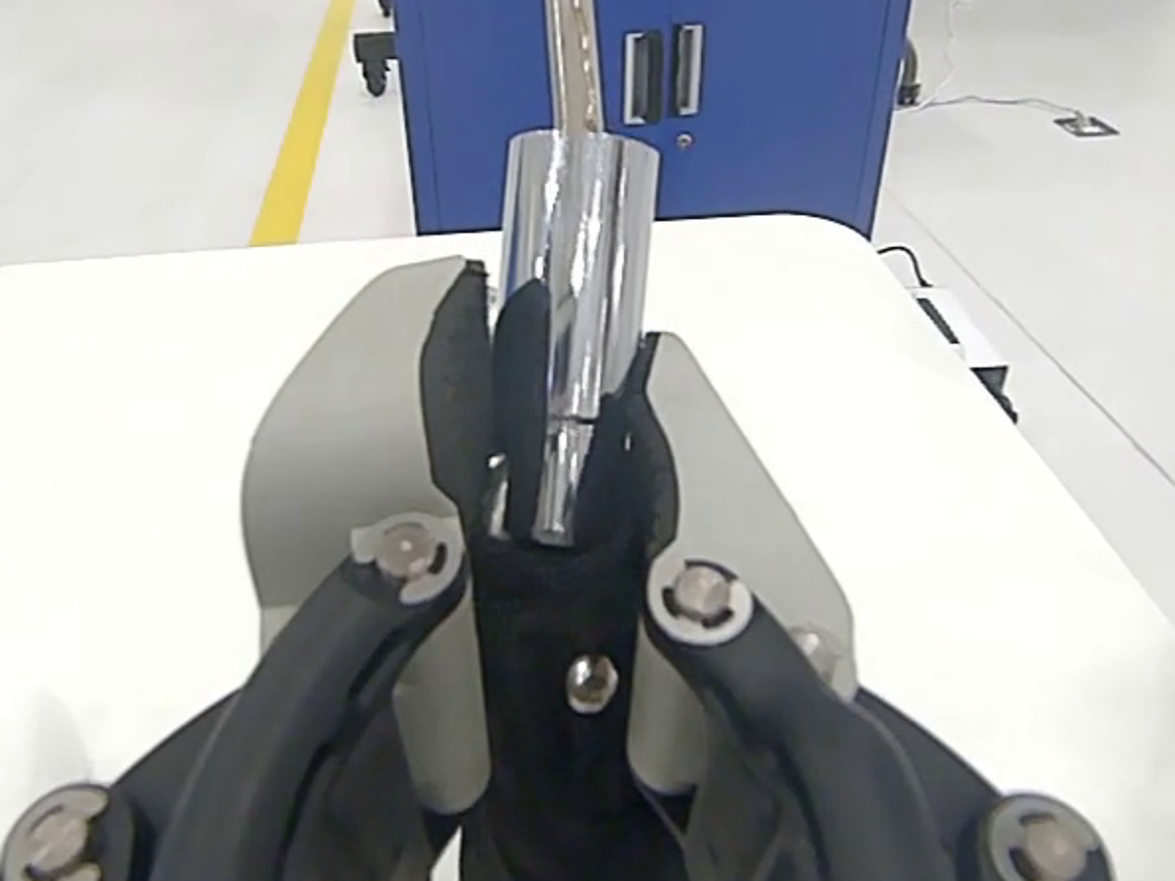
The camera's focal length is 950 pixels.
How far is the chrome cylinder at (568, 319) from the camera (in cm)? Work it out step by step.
Real span ≈ 4.9 cm
Edges: (546, 541), (587, 131)
Span in pixels = √((587 − 546)² + (541 − 131)²) = 412 px
Depth = focal length × real span ÷ span in pixels = 950 × 4.9 ÷ 412 = 11.3 cm
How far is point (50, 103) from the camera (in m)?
2.71
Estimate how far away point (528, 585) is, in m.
0.11
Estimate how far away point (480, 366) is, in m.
0.12
